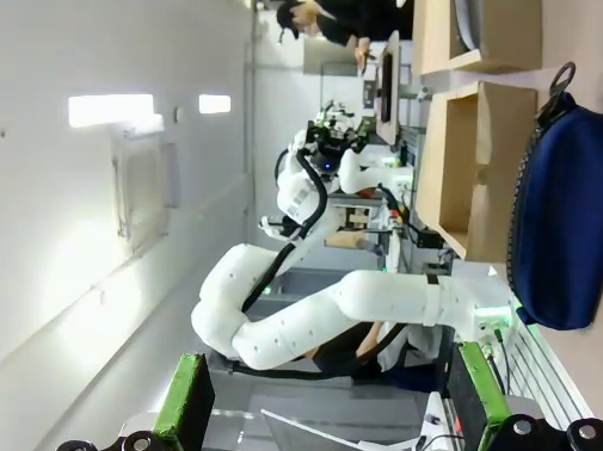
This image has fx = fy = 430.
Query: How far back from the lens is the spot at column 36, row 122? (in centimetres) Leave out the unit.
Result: 180.2
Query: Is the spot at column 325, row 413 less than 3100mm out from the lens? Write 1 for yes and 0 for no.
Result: 0
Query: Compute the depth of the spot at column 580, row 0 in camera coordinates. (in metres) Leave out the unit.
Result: 0.357
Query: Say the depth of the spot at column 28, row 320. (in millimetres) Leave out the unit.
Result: 1784
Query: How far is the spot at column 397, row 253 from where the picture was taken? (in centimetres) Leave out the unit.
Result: 267.6
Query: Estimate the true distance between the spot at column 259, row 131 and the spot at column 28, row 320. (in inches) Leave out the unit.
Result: 148.1
